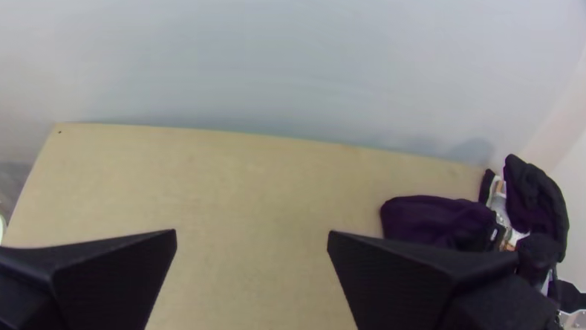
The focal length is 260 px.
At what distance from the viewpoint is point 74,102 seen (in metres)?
0.335

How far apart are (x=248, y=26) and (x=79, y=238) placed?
0.388m

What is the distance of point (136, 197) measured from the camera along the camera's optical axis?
31.7 cm

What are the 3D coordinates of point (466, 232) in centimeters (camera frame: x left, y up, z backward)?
(-34.5, -12.3, -40.3)

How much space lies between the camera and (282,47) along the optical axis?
1.198 ft

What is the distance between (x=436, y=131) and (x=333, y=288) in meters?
0.467

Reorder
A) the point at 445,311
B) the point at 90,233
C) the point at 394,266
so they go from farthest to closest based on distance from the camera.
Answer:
the point at 90,233
the point at 394,266
the point at 445,311

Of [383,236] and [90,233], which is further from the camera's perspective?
[383,236]

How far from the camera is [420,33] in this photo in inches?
14.48

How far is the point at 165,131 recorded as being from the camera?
40.7 cm

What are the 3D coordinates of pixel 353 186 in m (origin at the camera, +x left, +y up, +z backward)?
(-0.108, -0.036, -0.441)

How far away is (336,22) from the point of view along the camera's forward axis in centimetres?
34.4

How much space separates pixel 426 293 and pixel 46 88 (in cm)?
56.2

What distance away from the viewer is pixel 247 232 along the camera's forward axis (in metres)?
0.337

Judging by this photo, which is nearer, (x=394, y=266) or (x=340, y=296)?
(x=394, y=266)

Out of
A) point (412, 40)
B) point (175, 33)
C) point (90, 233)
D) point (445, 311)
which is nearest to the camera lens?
point (445, 311)

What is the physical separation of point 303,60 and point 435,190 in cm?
38.4

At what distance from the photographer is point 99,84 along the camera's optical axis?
0.330 m

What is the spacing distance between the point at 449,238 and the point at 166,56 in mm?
571

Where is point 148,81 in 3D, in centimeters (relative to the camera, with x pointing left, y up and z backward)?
(23.2, 14.1, -35.6)

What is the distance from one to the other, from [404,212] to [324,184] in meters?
0.148

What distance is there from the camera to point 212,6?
292 mm
